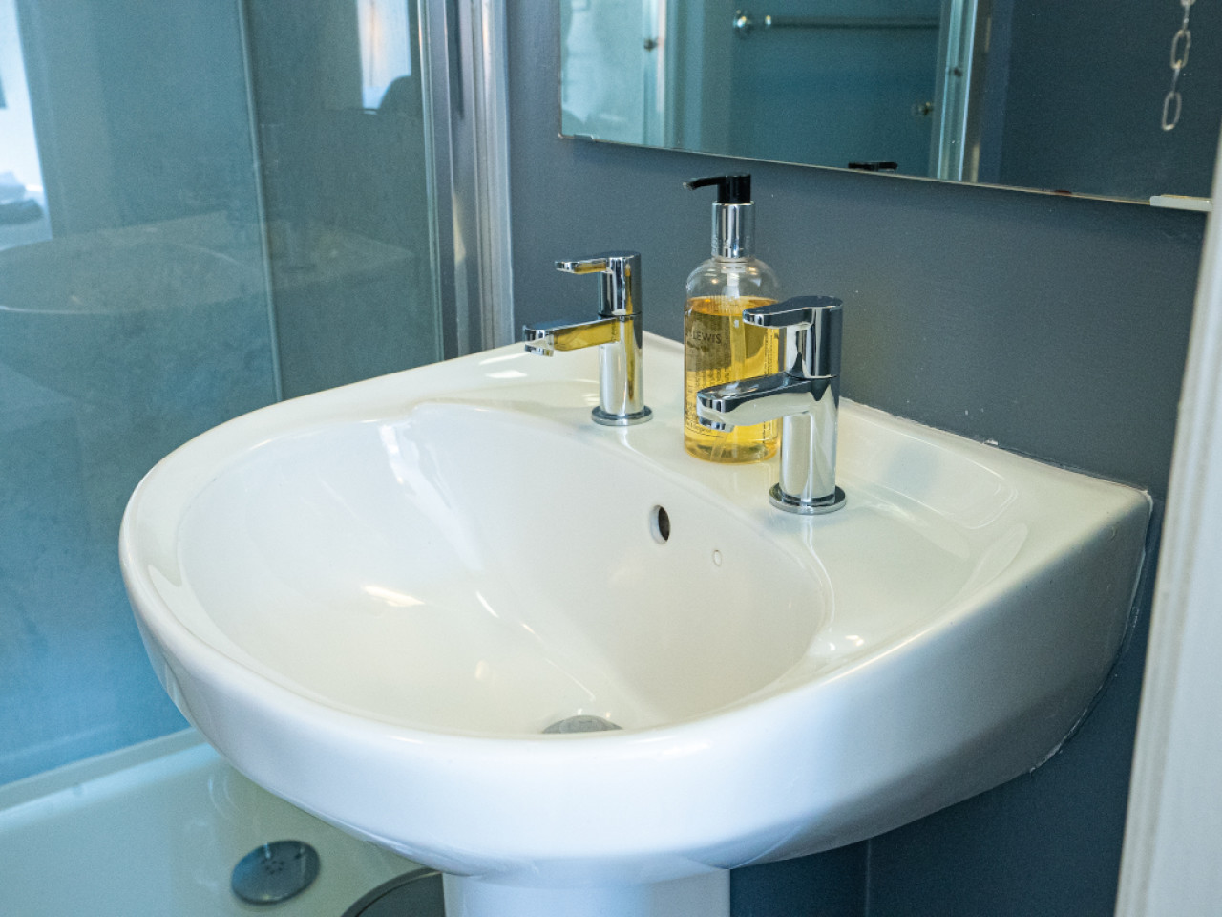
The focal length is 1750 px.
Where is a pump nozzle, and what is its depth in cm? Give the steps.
Pixel: (729, 214)
Endpoints: (724, 175), (738, 257)
Span in pixels = √((738 - 724)² + (257 - 175)²) = 83 px
Actual span ≈ 5.6 cm
Depth = focal length × actual span / span in pixels = 1750 × 5.6 / 83 = 118.1 cm
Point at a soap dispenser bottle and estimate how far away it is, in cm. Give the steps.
Pixel: (727, 327)
Endpoints: (725, 461), (732, 175)
Span in pixels = √((732 - 725)² + (461 - 175)²) = 286 px
Actual span ≈ 19.4 cm
Depth = focal length × actual span / span in pixels = 1750 × 19.4 / 286 = 118.7 cm
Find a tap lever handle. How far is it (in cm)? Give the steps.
Pixel: (804, 334)
Endpoints: (773, 302), (838, 374)
Span in pixels = √((838 - 773)² + (374 - 302)²) = 97 px
Actual span ≈ 6.0 cm
Depth = focal length × actual span / span in pixels = 1750 × 6.0 / 97 = 108.2 cm
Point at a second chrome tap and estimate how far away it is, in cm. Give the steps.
Pixel: (792, 401)
Endpoints: (790, 301), (797, 511)
Span in pixels = √((797 - 790)² + (511 - 301)²) = 210 px
Actual span ≈ 13.1 cm
Depth = focal length × actual span / span in pixels = 1750 × 13.1 / 210 = 109.2 cm
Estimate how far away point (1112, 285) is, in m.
1.056
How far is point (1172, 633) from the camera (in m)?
0.692
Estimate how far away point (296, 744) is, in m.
0.910
